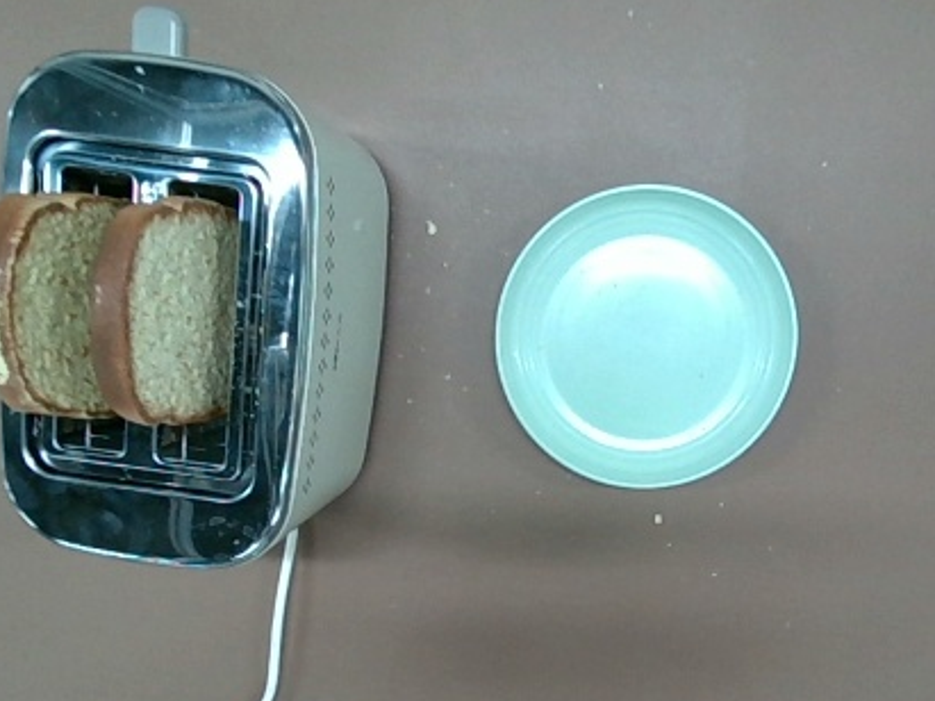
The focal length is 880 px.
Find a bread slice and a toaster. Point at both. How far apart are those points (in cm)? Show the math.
Bread slice: pixel (167, 274), depth ≈ 40.0 cm
Toaster: pixel (146, 124), depth ≈ 41.2 cm
Difference across the image ≈ 7.5 cm
Depth difference = 41.2 - 40.0 = 1.2 cm
Straight-line distance = √(difference across the image² + depth difference²) = √(7.5² + 1.2²) = 7.6 cm
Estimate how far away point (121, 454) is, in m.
0.45
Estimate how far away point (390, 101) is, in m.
0.58
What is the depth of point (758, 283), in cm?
58.0
